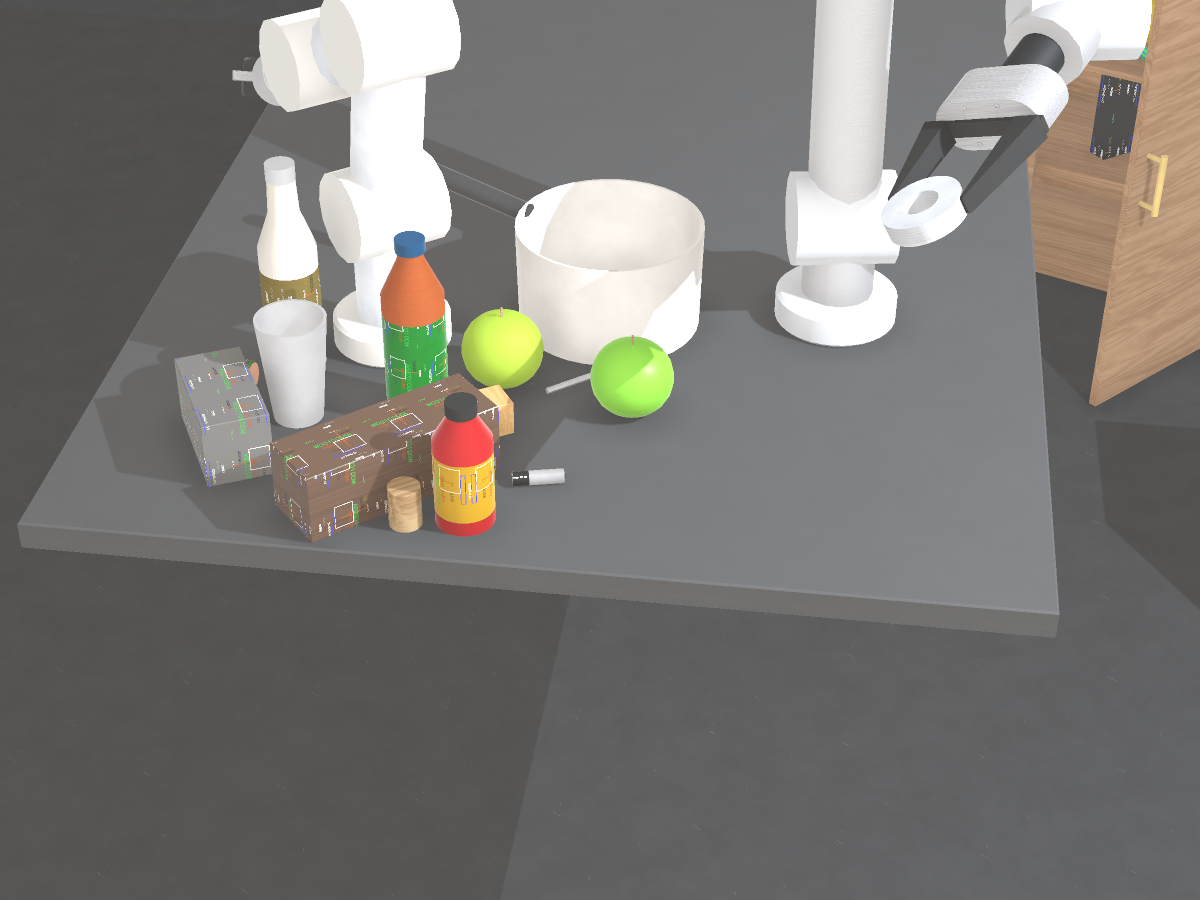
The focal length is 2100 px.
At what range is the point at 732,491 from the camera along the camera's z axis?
2013 millimetres

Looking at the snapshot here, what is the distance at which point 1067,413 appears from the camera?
3548mm

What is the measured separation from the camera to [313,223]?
244.0 cm

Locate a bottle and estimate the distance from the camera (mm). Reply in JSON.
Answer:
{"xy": [463, 469], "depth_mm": 1910}

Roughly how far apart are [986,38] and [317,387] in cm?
123.6

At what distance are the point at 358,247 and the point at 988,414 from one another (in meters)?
0.656

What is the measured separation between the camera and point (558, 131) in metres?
2.635

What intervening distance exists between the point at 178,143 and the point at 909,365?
252.5 cm

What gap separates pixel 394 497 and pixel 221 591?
1.284 meters

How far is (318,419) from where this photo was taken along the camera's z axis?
2.105 meters

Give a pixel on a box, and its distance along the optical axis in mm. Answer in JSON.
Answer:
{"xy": [365, 458], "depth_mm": 1932}

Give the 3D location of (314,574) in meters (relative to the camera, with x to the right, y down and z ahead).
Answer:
(-0.433, 0.189, 3.185)

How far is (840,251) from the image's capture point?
217.4 centimetres

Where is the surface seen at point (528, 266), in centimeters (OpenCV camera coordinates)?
(-7.4, -19.0, 217.6)

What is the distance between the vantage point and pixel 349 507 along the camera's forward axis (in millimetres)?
1950

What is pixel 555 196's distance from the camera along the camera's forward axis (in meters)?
2.274

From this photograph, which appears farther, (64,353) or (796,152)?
(64,353)

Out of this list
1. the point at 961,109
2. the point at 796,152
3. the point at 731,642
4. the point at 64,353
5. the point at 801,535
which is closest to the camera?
the point at 961,109
